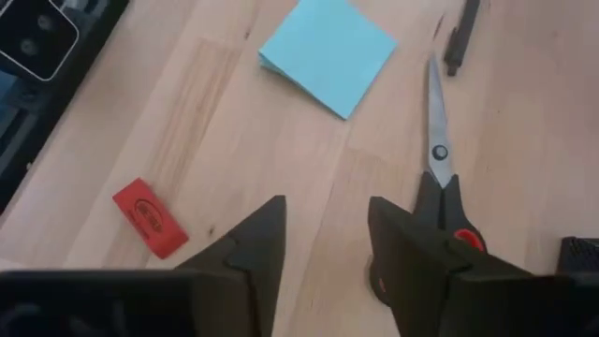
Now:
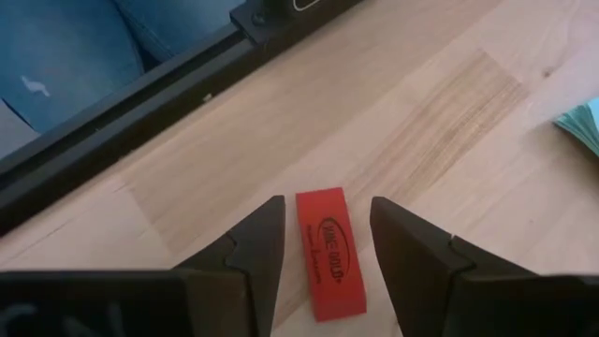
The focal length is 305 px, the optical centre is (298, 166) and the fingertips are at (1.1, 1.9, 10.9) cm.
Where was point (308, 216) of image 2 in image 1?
[126, 205]
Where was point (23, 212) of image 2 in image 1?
out of view
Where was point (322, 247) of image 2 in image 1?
[142, 218]
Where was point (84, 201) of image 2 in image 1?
out of view
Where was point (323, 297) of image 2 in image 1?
[155, 244]
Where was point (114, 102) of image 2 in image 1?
out of view
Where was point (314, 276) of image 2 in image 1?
[144, 236]
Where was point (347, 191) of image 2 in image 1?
[148, 176]
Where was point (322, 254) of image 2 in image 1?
[144, 222]
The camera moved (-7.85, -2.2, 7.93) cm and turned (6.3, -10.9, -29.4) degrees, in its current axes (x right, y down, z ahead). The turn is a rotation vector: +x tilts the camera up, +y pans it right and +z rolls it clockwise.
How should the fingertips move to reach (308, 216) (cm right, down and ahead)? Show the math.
Match in image 1: (126, 205)
Lens distortion: small
With the camera's turn undone = (126, 205) rotated by (-6.3, 10.9, 29.4) degrees = (188, 164)
Disparity in x = 188 - 308 = -120 px
Pixels from centre = 188 - 298 = -110 px
Depth = (focal length · move right - pixels from centre · move ahead) / disparity = (305 · (-7.85) - (-110) · 7.93) / (-120) = (-2394.25 - (-872.3)) / (-120) = -1521.95 / (-120) = 12.7 cm
Right of the camera = (x - centre x) · depth / focal length = (308 - 298) · 12.7 / 305 = 0.4 cm
Down from the camera = (y - centre y) · depth / focal length = (216 - 166) · 12.7 / 305 = 2.1 cm
Offset = (right, down, depth) - fingertips = (0.4, 2.1, 12.7) - (1.1, 1.9, 10.9) = (-0.7, 0.2, 1.8) cm
Would the fingertips close on that exact spot? no
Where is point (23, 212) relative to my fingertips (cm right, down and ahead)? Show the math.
Match in image 1: out of view, so can't triangulate
Estimated depth ≈ 12.3 cm
Right of the camera = (x - centre x) · depth / focal length = (23 - 298) · 12.3 / 305 = -11.1 cm
Down from the camera = (y - centre y) · depth / focal length = (212 - 166) · 12.3 / 305 = 1.9 cm
Offset = (right, down, depth) - fingertips = (-11.1, 1.9, 12.3) - (1.1, 1.9, 10.9) = (-12.2, 0.0, 1.4) cm
Would the fingertips close on that exact spot? no
